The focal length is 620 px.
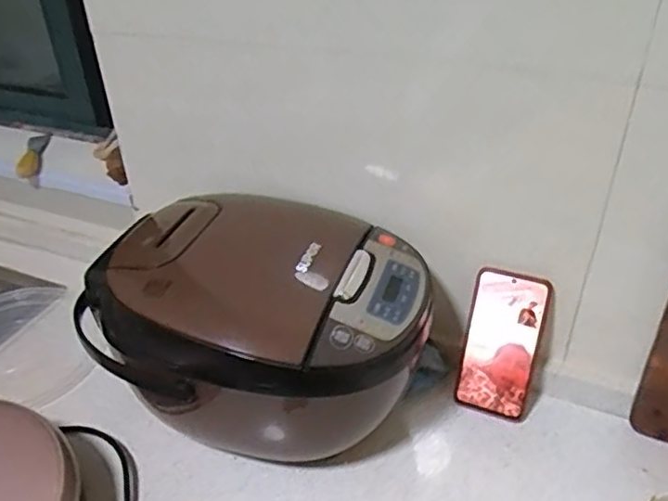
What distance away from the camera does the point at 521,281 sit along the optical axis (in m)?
0.675

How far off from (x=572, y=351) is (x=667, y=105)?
0.949 ft

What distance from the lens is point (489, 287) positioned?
68.8 centimetres

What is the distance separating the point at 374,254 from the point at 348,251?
27mm

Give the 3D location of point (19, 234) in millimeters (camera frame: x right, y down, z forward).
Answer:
(-534, -27, 1030)

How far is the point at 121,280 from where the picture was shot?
59.3cm

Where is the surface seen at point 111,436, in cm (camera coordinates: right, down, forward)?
(-25.3, 21.2, 69.7)

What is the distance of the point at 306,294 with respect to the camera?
620 millimetres

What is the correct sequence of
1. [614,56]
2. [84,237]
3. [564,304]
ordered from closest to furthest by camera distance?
[614,56]
[564,304]
[84,237]

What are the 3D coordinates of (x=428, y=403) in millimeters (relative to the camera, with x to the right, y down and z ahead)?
(109, 177, 729)

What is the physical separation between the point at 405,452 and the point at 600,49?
0.438 meters

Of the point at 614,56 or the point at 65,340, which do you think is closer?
the point at 614,56

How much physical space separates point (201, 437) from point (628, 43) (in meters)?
0.562

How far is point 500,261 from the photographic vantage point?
0.679 m

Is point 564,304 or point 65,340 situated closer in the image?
point 564,304

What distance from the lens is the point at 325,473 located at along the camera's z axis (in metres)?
0.656

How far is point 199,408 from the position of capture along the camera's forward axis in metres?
0.689

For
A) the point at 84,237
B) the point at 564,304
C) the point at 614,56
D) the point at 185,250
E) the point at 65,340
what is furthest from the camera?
the point at 84,237

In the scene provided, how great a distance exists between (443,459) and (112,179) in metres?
0.591

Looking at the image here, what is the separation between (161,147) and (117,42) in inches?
6.64

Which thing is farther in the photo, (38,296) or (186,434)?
(38,296)

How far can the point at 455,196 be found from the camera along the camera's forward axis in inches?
26.68

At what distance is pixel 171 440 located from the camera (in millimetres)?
700
